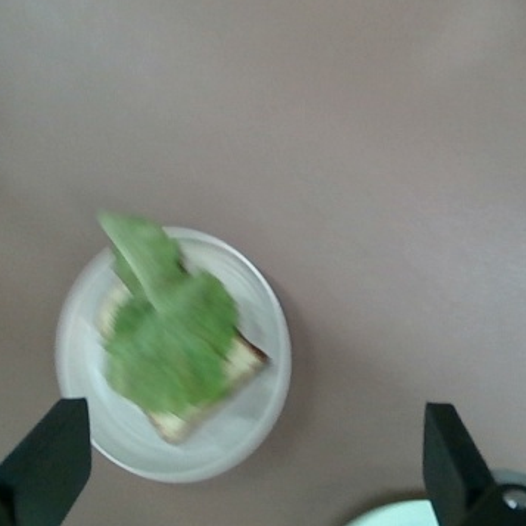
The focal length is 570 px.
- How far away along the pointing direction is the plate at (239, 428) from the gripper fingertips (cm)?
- 27.8 cm
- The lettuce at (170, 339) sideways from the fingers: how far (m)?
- 0.091 m to the left
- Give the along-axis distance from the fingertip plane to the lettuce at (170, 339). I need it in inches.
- 11.5 in
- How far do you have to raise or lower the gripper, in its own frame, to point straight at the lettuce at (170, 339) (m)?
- 0.079 m down
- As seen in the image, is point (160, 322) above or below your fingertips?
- above
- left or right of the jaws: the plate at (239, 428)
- left
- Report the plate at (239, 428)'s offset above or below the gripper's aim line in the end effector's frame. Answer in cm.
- 14.8 cm down
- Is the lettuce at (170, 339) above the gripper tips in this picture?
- yes
